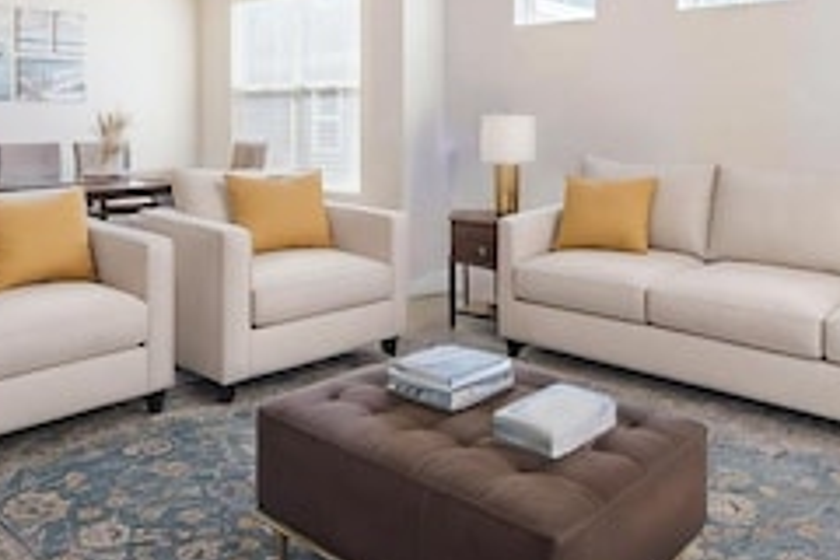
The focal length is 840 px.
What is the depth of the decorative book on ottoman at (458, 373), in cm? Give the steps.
Edge pixels: (385, 377), (515, 377)
Actual size ≈ 33.2 cm
Apparent size = 515 − 385 = 130 px
Distance from the camera = focal length × actual size / apparent size = 840 × 33.2 / 130 = 214.5 cm
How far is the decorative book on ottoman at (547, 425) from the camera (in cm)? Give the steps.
Edge pixels: (505, 444), (607, 395)
Actual size ≈ 25.4 cm
Apparent size = √((607 − 505)² + (444 − 395)²) = 113 px
Distance from the camera = focal length × actual size / apparent size = 840 × 25.4 / 113 = 188.8 cm
